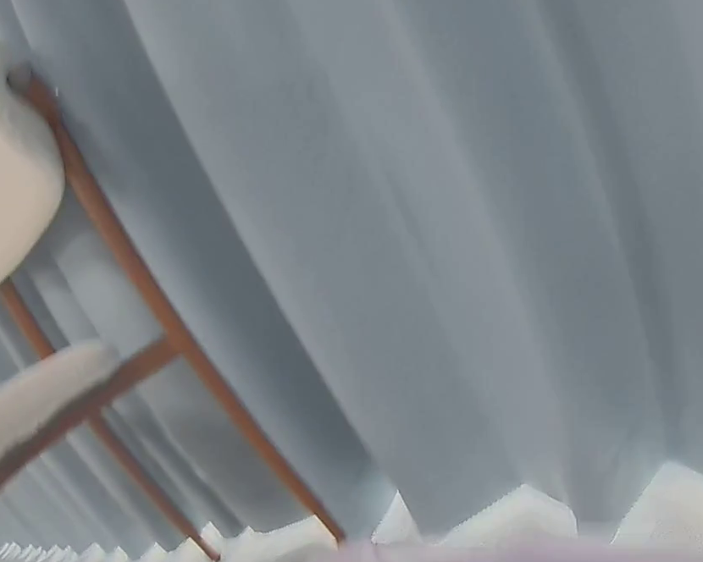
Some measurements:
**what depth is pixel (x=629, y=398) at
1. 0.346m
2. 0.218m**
1.

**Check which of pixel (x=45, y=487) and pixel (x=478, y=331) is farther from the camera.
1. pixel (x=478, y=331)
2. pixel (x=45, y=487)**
2.

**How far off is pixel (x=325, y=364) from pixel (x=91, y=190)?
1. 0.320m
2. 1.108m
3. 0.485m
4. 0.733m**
1.

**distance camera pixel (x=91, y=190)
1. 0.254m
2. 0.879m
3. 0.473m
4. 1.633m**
3.

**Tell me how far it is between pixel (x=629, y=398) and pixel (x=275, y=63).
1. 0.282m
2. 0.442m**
2.

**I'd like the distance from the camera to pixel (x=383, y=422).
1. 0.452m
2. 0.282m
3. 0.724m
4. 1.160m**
1.

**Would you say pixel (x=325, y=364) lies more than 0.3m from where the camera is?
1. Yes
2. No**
1.

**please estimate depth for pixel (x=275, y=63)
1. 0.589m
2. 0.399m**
2.

